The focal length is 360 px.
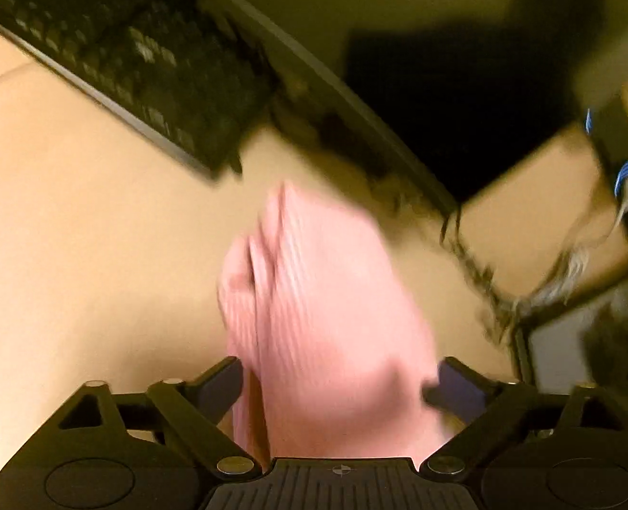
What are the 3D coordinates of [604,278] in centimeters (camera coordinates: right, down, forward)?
(54.3, 3.6, 50.6)

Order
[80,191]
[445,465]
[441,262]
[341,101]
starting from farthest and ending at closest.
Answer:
[441,262] > [341,101] > [80,191] > [445,465]

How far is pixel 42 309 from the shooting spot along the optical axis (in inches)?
5.44

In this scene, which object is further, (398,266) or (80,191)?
(398,266)

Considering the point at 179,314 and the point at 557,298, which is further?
the point at 557,298

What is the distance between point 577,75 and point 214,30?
12.49 inches

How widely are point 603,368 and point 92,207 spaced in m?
0.640

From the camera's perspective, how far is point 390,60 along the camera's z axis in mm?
239

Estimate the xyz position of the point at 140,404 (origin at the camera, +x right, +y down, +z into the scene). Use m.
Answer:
(-0.047, 0.039, 0.081)

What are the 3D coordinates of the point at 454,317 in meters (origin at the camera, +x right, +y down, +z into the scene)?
(0.185, 0.082, 0.442)

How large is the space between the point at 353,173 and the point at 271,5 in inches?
10.15

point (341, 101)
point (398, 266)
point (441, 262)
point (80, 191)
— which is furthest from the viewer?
point (441, 262)

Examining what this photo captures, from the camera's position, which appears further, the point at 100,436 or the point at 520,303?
the point at 520,303

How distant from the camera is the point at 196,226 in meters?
0.237

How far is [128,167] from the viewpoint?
21.9cm

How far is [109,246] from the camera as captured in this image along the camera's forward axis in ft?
0.601

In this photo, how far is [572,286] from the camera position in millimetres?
514

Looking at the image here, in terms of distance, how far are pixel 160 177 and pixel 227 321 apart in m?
0.114

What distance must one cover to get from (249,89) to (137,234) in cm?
16.0

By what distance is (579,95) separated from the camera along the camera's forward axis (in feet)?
0.714

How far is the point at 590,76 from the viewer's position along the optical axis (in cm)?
20.4

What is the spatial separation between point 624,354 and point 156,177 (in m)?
0.631

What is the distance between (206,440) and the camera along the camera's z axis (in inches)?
2.70
